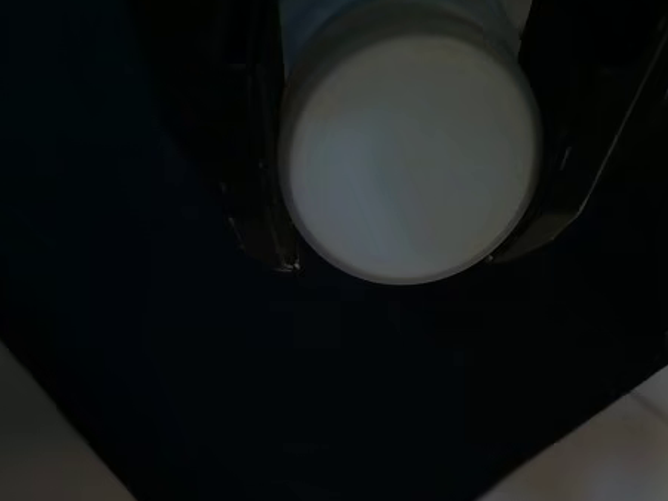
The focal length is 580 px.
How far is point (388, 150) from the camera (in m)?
0.074
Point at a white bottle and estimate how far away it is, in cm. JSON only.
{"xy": [408, 153], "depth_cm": 7.4}
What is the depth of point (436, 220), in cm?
7.9
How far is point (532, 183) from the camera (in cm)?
7.7
